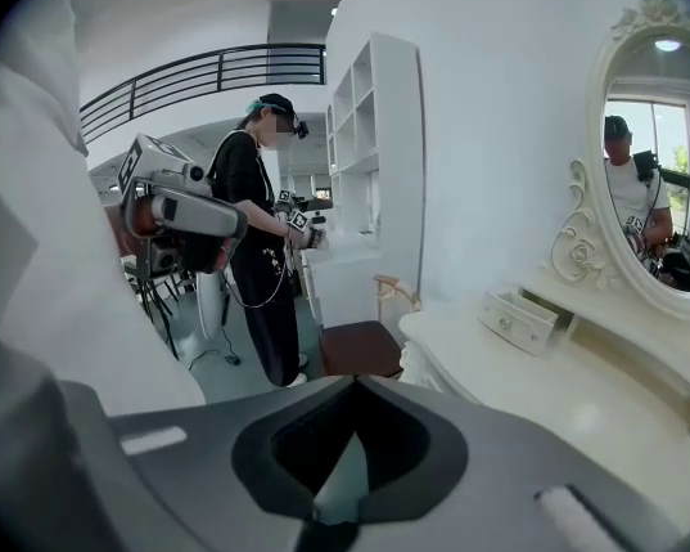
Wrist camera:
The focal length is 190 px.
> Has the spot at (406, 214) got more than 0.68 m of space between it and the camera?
yes
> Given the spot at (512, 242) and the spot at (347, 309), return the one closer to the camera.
spot at (512, 242)
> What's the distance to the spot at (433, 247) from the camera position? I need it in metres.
1.031
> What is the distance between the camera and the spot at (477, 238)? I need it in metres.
0.731
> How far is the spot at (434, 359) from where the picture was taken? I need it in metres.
0.372
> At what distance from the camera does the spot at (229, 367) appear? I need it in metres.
1.428
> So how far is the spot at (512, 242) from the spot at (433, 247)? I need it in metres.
0.473
